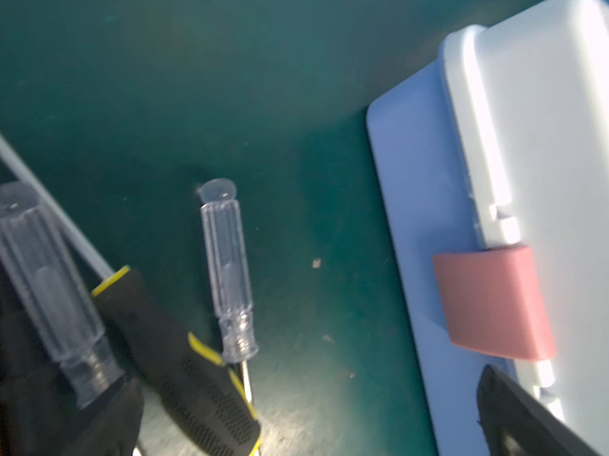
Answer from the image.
Prompt: In order to align with the black-and-yellow screwdriver at 173,343, should the arm translate left or right?
Options: left | right
Response: left

